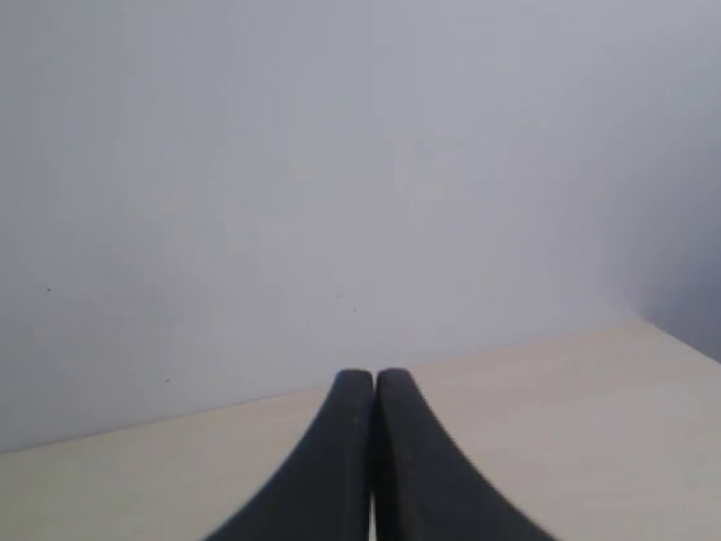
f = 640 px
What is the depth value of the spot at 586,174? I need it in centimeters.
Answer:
Somewhere near 68.9 cm.
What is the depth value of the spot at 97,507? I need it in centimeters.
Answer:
Somewhere near 57.0 cm.
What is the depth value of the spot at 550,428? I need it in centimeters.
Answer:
Somewhere near 57.6 cm.
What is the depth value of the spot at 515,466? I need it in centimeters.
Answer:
Somewhere near 53.2 cm.
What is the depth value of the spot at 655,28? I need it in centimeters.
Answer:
Somewhere near 64.3 cm.
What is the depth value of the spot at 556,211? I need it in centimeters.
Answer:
Somewhere near 70.1 cm.
